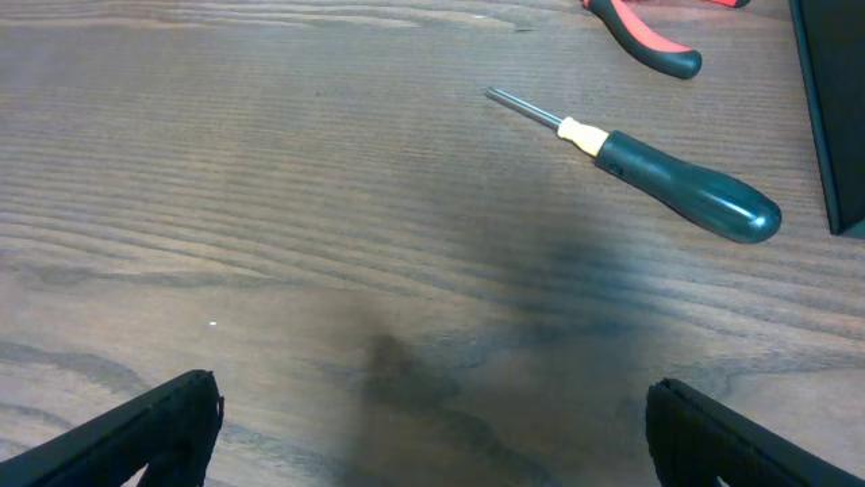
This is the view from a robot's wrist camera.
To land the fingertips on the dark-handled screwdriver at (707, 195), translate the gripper 0.113 m right, 0.011 m up and 0.100 m forward.
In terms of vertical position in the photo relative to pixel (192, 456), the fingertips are further up.
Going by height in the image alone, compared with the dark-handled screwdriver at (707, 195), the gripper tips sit lower.
